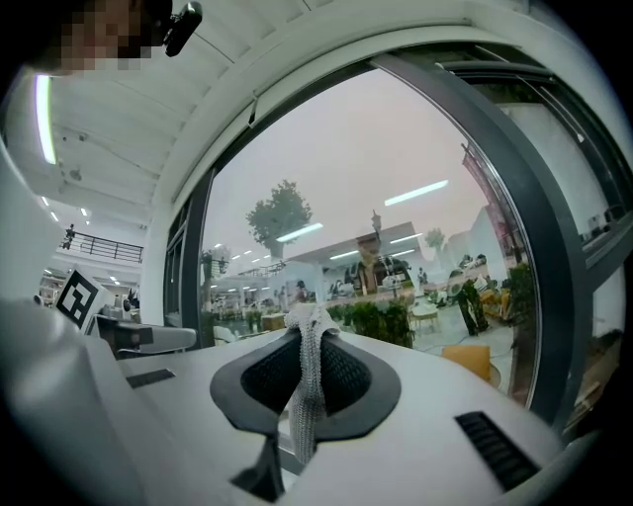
Question: the depth at the spot at pixel <206, 312>? Answer in centimetres. Digits only.
Answer: 89.6

Question: How far does the camera sit from the spot at pixel <184, 237>? Answer in centimetres. Digits only.
Answer: 91.1

Question: Estimate the camera's range to the spot at pixel <191, 228>. Answer in centimetres. Digits only.
Answer: 96.4

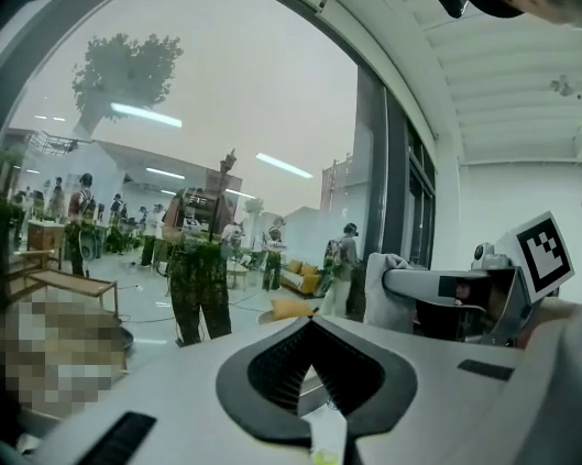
Question: the depth at the cloth at <380, 306>? Answer in centimetres. Digits only.
Answer: 15.4

Question: How far does the camera sit from the spot at pixel <208, 280>? Answer in centimetres. Digits only.
Answer: 57.3

Question: Estimate the camera's range to the spot at pixel <235, 311>. Answer in centimetres. Digits only.
Answer: 62.5

